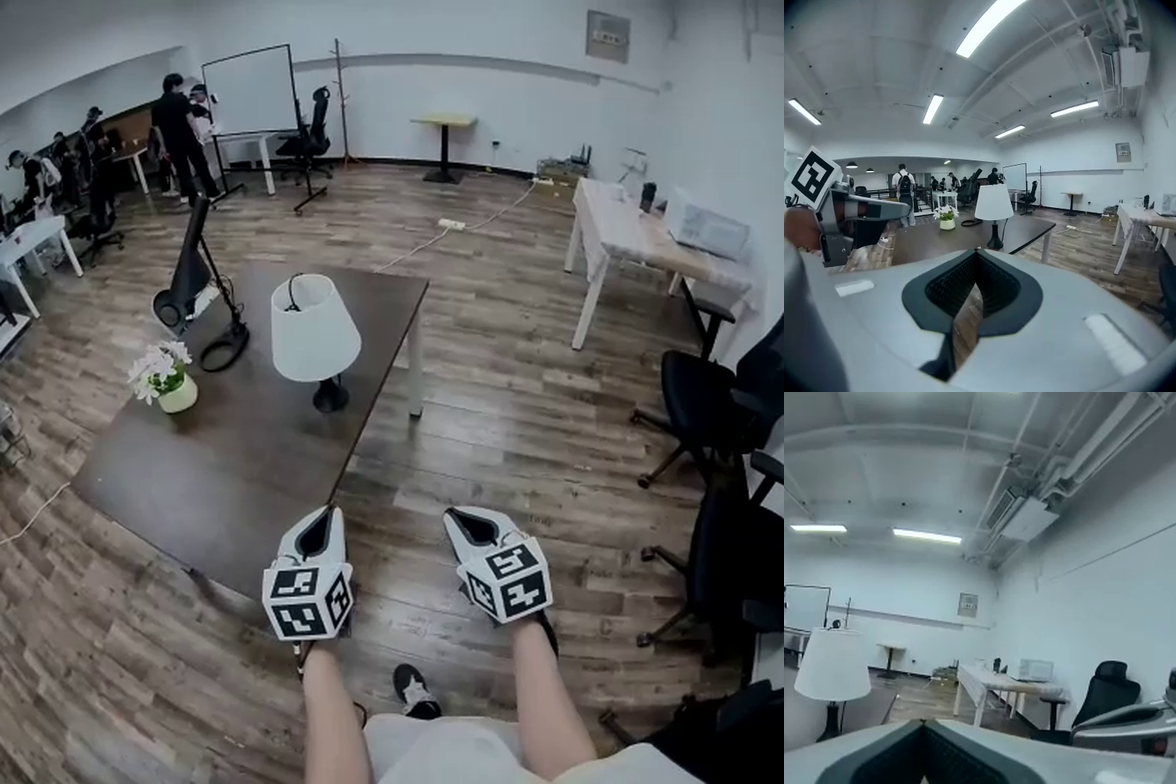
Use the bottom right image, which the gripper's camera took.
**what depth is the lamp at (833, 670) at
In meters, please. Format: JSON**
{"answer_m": 0.336}

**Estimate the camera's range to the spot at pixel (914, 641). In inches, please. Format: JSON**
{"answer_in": 158.3}

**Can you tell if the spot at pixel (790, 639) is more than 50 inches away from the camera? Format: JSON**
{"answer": true}

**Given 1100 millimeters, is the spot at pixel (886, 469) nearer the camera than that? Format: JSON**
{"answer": false}

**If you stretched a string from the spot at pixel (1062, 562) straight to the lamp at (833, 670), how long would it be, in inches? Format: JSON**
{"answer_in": 109.1}

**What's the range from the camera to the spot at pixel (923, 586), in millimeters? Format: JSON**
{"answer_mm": 4272}

